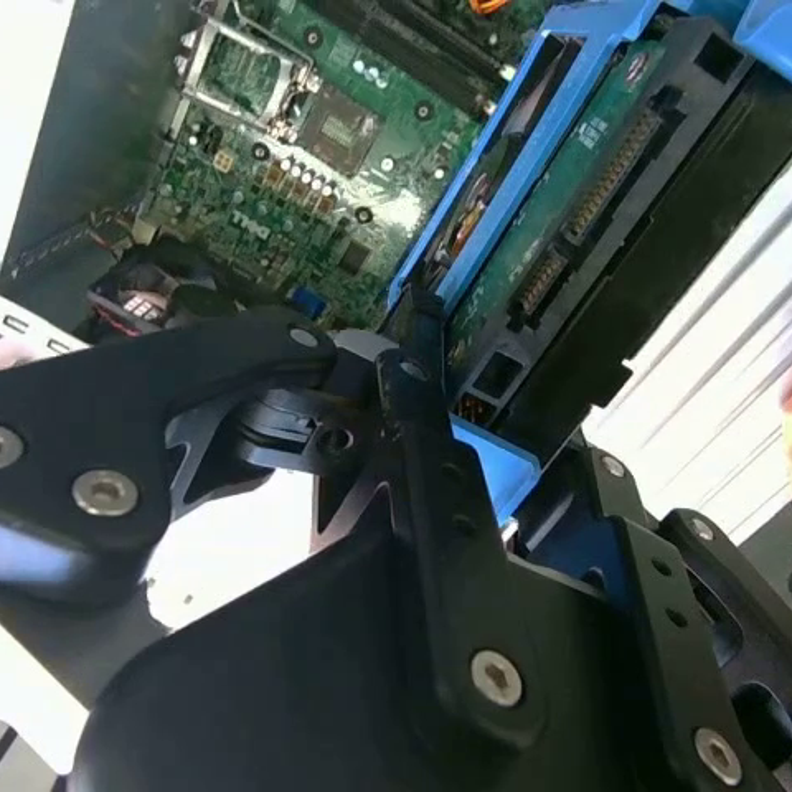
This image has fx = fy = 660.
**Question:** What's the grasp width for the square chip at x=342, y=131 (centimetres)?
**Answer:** 4.2 cm

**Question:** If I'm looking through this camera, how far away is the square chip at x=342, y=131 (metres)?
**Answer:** 0.399 m

